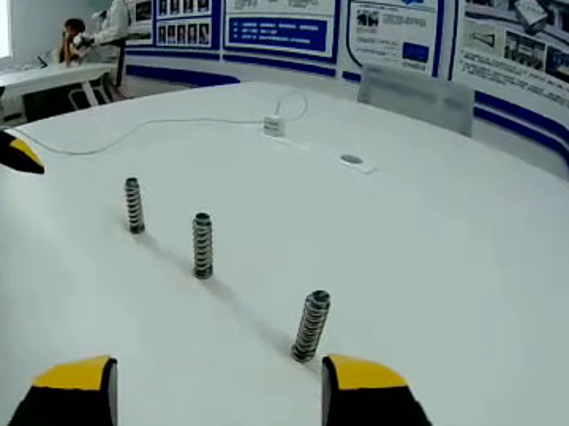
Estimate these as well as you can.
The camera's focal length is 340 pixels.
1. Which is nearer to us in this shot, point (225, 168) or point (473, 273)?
Point (473, 273).
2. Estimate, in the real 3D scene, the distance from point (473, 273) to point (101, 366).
Approx. 14.2 inches.
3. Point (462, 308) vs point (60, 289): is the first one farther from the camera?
Yes.
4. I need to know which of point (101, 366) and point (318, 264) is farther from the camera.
Point (318, 264).
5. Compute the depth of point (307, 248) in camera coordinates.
Approx. 13.2 inches.
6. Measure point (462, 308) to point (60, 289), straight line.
Approx. 14.2 inches.
